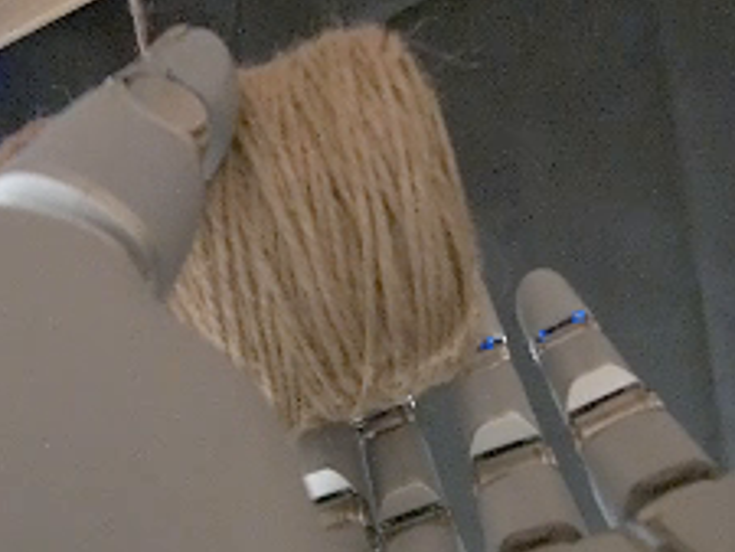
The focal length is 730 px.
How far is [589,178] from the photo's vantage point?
439mm

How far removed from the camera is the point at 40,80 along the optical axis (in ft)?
2.277

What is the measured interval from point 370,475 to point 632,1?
0.355 m

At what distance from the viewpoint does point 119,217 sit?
83 millimetres

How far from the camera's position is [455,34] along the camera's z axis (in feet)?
1.555

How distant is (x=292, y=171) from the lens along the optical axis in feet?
0.420

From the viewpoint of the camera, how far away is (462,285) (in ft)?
0.433

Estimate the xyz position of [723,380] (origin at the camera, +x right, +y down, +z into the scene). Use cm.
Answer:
(19.5, 5.5, 41.0)

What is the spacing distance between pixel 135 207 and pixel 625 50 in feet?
1.270

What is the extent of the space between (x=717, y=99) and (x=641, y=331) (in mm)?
116

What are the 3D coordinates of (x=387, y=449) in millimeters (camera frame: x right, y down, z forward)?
(4, 32, 139)

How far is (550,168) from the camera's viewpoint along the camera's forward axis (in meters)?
0.451

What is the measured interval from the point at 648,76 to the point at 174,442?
410mm

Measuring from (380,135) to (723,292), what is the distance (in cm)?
33.5

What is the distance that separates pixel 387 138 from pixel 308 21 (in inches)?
16.65

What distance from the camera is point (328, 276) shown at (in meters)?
0.127

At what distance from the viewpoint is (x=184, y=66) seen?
0.119 meters

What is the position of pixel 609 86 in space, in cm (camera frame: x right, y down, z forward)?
(13.0, -9.0, 42.9)
